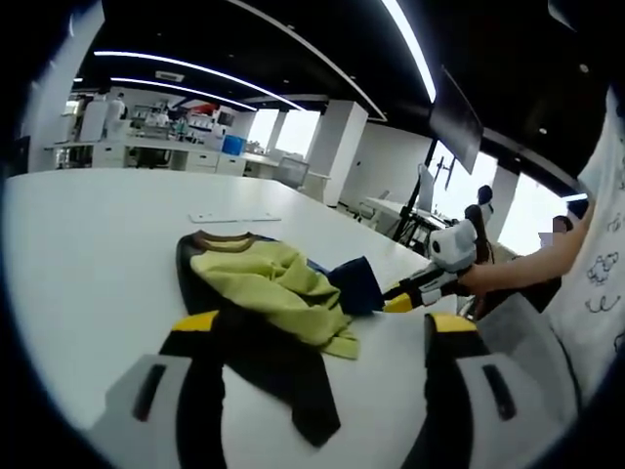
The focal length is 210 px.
Operator: How far from the camera would you say point 425,189 is? Use metres.
Robot: 0.98 meters
Operator: How far from the camera would you say point 166,192 is? Use metres.
Robot: 0.52 meters
Operator: How far from the camera would you say point 392,203 is? Use metres.
Robot: 2.90 meters
Operator: How far from the camera would you say point 232,86 is? Use metres.
Robot: 4.68 meters
Operator: How far from the camera would you say point 292,163 is? Use metres.
Robot: 2.86 meters
Operator: How far from the camera would you say point 245,301 is? Use metres.
Robot: 0.23 meters
